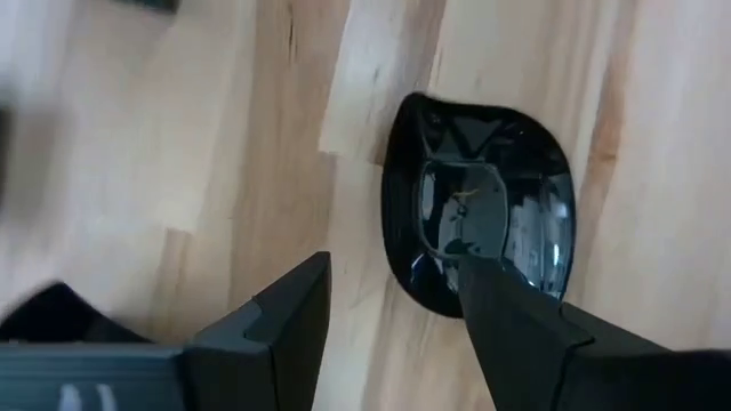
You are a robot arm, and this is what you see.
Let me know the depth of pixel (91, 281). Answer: 15.8 centimeters
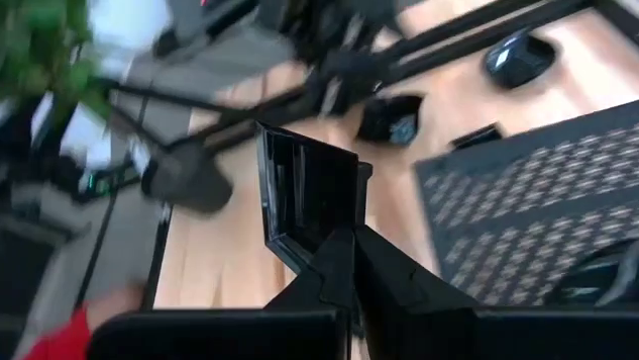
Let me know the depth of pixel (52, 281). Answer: 212.5 centimeters
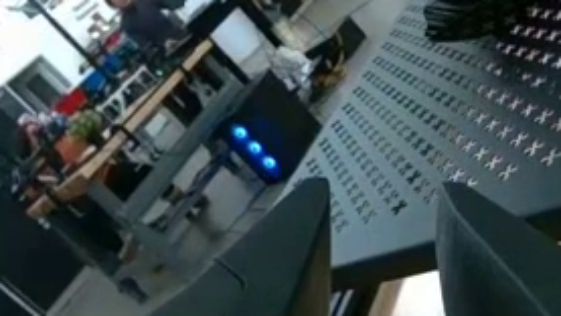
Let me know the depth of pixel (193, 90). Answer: 406.3 centimeters
